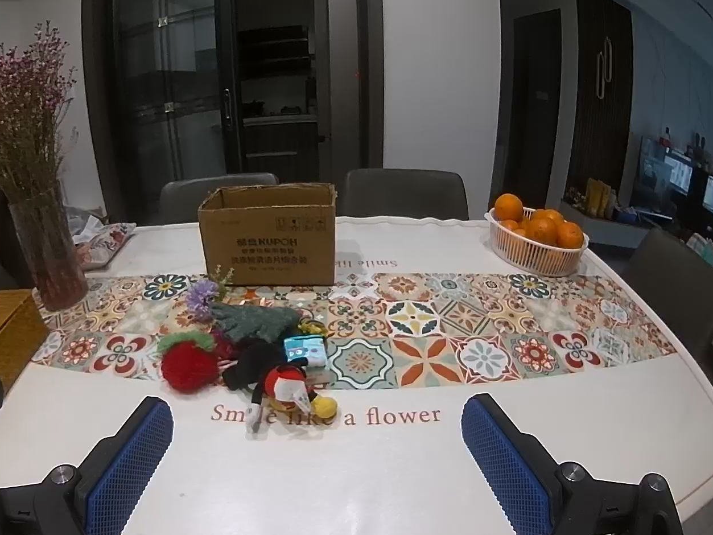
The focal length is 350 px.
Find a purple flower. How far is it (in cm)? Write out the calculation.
Position in the image: (204, 291)
Edges: (195, 319), (205, 278)
Span in pixels = sqrt((205 - 195)^2 + (319 - 278)^2) = 42 px
True span ≈ 6.7 cm
Distance = focal length * true span / span in pixels = 350 * 6.7 / 42 = 55.8 cm
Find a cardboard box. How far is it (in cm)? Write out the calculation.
Position in the image: (274, 234)
Edges: (201, 233), (334, 234)
Span in pixels = sqrt((334 - 201)^2 + (234 - 233)^2) = 133 px
True span ≈ 23.1 cm
Distance = focal length * true span / span in pixels = 350 * 23.1 / 133 = 60.8 cm
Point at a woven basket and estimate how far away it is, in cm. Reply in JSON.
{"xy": [536, 257], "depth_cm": 63.1}
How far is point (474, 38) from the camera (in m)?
1.203
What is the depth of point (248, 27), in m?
2.823
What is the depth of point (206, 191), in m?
0.946
